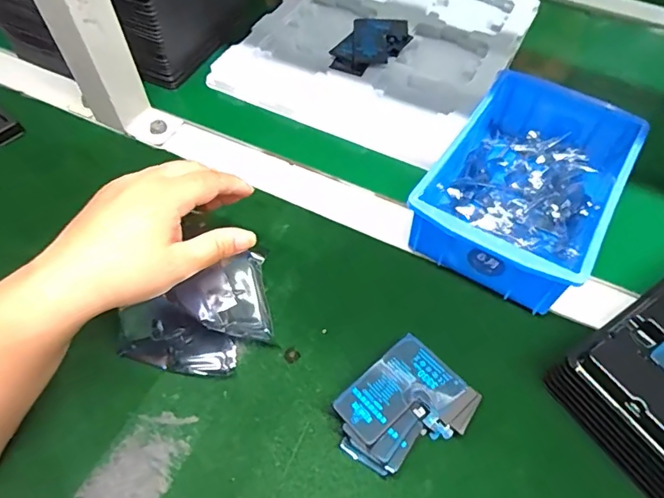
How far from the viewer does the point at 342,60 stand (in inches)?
20.80

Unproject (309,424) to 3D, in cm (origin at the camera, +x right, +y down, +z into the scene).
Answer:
(-1.5, 11.9, 32.9)

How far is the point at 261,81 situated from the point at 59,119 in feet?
0.688

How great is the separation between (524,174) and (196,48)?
0.372 m

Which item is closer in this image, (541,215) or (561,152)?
(541,215)

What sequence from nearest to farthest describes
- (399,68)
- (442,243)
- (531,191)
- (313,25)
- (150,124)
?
(442,243) → (531,191) → (150,124) → (399,68) → (313,25)

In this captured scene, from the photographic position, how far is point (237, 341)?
0.358m

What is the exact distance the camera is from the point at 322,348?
36.0 centimetres

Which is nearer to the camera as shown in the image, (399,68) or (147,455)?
(147,455)

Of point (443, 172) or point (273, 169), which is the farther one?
point (273, 169)

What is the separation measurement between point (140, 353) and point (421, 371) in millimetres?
201

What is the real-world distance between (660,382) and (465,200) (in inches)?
7.79

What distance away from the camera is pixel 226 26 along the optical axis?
590 millimetres

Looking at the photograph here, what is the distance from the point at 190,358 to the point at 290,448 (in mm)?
96

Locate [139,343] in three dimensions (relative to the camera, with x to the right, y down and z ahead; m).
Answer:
(-0.140, 0.069, 0.353)

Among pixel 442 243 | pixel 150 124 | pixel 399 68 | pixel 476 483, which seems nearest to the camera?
pixel 476 483

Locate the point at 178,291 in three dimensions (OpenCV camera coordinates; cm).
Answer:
(-9.5, 2.6, 30.0)

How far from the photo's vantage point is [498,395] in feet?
1.090

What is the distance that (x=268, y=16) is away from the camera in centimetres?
58.3

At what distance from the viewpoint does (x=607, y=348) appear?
0.304m

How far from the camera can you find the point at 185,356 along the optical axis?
34.9 centimetres

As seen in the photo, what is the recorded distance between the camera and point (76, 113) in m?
0.500

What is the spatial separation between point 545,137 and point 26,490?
0.496m
